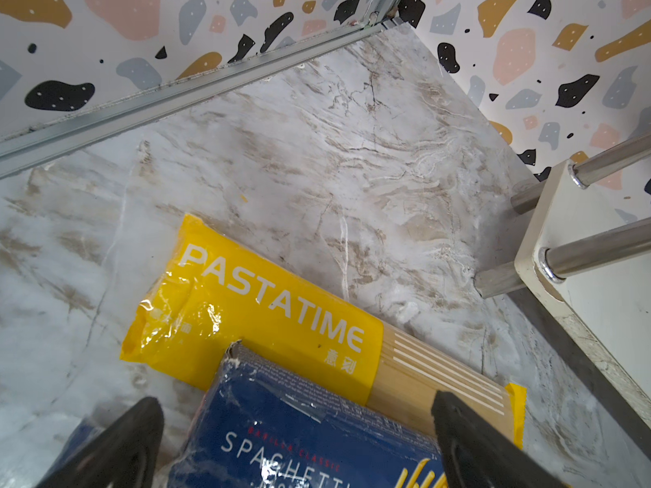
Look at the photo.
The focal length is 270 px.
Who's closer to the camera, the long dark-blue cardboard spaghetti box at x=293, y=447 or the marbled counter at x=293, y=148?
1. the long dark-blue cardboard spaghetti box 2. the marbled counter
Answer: 1
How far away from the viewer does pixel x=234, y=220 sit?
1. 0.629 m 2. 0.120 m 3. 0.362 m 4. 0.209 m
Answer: 4
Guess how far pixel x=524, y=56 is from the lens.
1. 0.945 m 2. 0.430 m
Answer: 2
